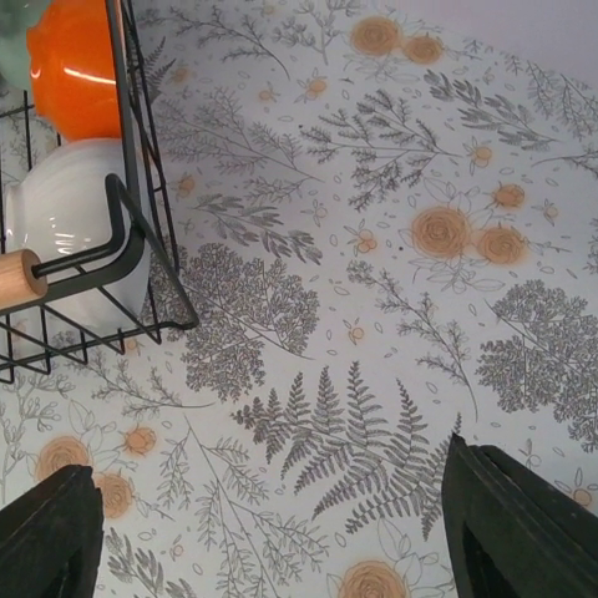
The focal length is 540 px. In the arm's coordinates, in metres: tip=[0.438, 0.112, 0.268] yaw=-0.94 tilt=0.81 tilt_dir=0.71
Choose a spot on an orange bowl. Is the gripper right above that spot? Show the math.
Orange bowl: at (70, 42)
Where the gripper would land: (312, 503)
Offset right in the picture ≈ -0.135 m
Offset up in the picture ≈ 0.263 m
Picture right, in the arm's axes = (cos(yaw), sin(yaw)) = (cos(-0.94), sin(-0.94)) = (0.590, -0.808)
Picture up, in the arm's axes = (-sin(yaw), cos(yaw)) = (0.808, 0.590)
Move = offset right × picture right + offset up × picture up = -0.135 × (0.590, -0.808) + 0.263 × (0.808, 0.590) = (0.133, 0.264) m
Target = tip + move = (0.438, 0.112) + (0.133, 0.264) = (0.571, 0.376) m
Distance to move = √(0.133² + 0.264²) = 0.296 m
Lined up (within 0.02 m)? 0.296 ≥ 0.02, so no
